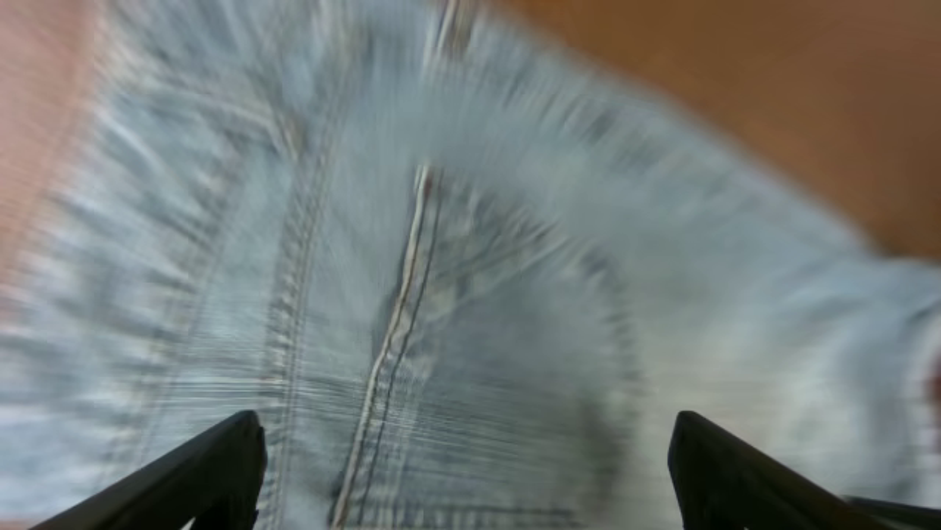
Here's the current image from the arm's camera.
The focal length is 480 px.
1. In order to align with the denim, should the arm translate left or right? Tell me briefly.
Looks like left.
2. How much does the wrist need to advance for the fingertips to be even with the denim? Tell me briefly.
Approximately 11.6cm.
